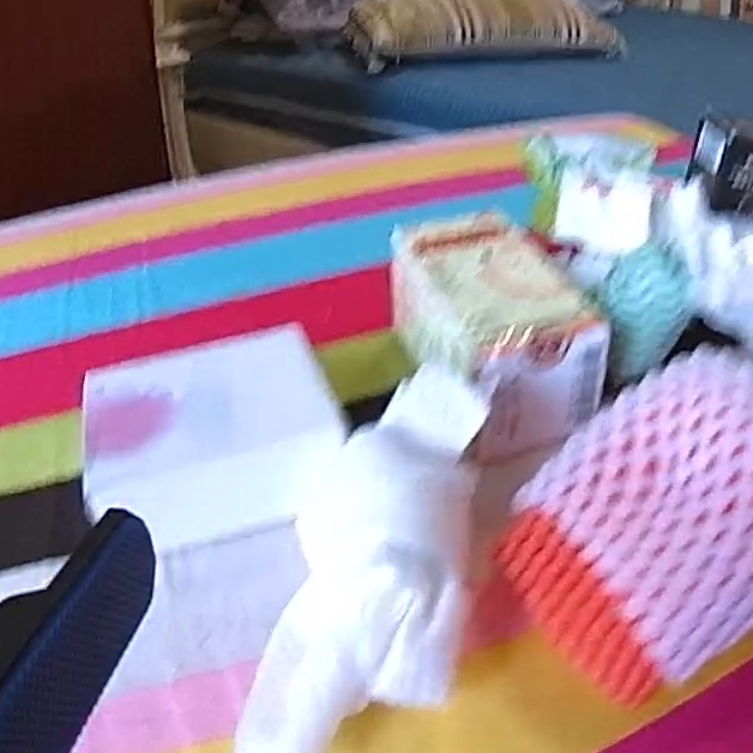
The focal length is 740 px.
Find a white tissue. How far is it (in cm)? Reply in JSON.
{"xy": [374, 626], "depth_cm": 17.9}
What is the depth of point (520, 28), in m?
1.480
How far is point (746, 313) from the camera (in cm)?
26.8
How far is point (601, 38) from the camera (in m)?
1.528
